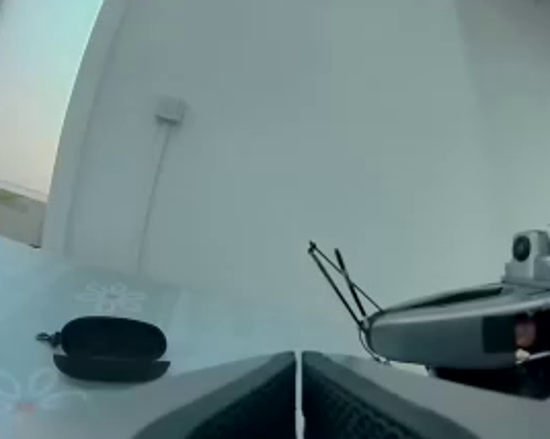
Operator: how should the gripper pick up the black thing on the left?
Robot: grip it gently around its middle so it doesn't get squashed or slip.
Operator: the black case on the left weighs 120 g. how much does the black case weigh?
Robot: it weighs 120 g.
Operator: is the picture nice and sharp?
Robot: no, it's rather soft and hazy, with a cool bluish tint.
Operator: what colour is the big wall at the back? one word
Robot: white
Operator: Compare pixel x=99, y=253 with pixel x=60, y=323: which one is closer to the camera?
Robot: pixel x=60, y=323
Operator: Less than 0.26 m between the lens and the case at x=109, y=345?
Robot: no
